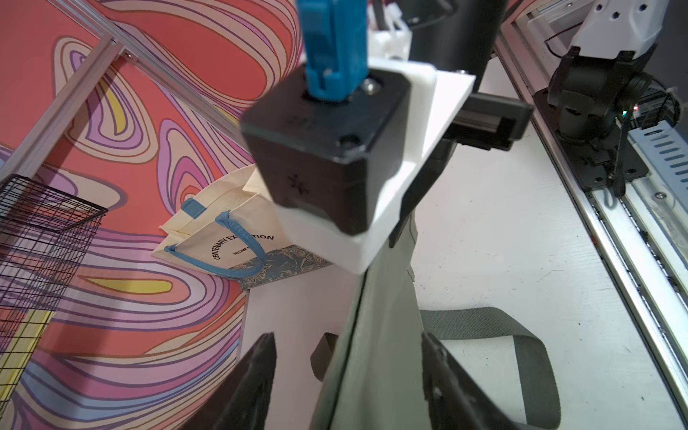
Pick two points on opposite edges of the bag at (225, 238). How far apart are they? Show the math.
Physical span ≈ 25.5 cm
Opposite edges: (194, 197), (259, 284)
Span in the image = √((259 − 194)² + (284 − 197)²) = 109 px
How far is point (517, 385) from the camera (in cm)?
32.0
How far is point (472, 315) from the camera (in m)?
0.373
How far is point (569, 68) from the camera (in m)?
0.302
